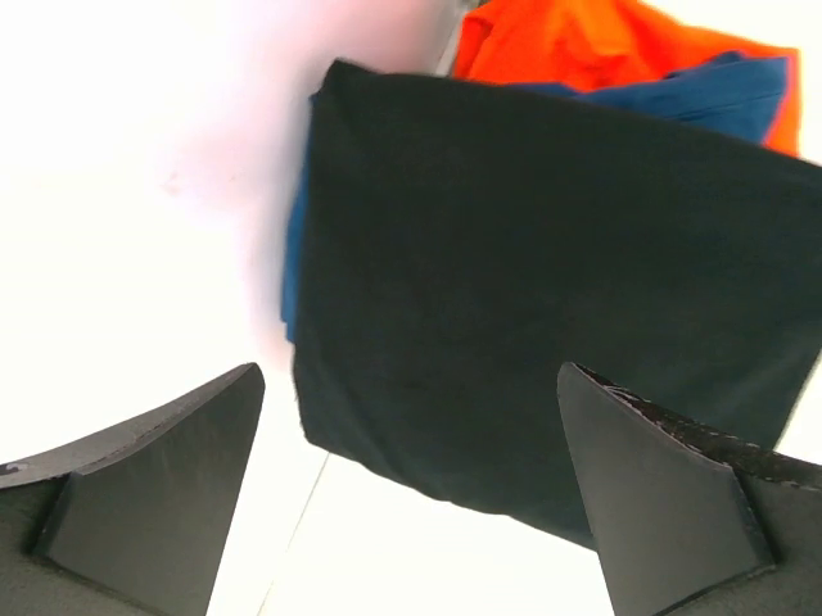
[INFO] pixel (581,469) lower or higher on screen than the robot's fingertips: Lower
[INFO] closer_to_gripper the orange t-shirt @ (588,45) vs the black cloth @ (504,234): The black cloth
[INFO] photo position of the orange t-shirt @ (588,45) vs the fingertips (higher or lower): Higher
